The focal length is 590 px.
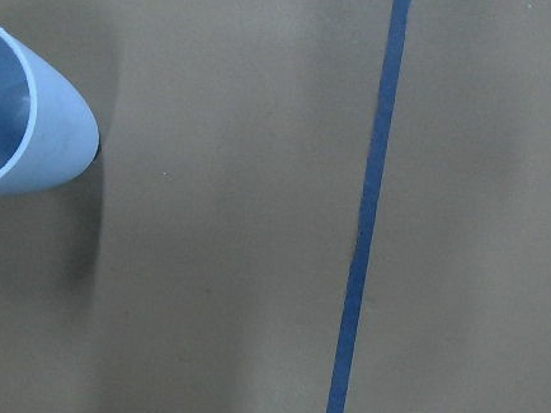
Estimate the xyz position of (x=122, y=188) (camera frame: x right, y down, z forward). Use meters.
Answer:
(-0.091, -0.010, 0.354)

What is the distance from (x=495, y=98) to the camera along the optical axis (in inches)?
13.33

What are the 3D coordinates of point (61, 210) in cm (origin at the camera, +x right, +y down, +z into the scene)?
(-12.8, 0.2, 35.6)

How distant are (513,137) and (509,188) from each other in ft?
0.097

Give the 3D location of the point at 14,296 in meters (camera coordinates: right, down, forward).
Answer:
(-0.157, 0.054, 0.357)

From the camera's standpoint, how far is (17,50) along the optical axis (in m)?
0.252

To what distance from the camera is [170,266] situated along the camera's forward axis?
351 millimetres

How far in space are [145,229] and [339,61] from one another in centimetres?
15.1

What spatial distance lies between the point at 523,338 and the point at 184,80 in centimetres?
25.0

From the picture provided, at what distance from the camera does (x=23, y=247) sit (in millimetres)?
358

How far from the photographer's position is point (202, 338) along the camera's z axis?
349 mm

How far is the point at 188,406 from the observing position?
0.348m

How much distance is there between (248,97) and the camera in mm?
349

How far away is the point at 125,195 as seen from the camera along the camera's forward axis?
35.4 centimetres

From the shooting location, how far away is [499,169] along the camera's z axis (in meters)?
0.337

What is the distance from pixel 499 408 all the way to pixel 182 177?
0.231 meters

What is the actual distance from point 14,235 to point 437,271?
0.829 ft

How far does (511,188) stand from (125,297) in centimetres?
23.6
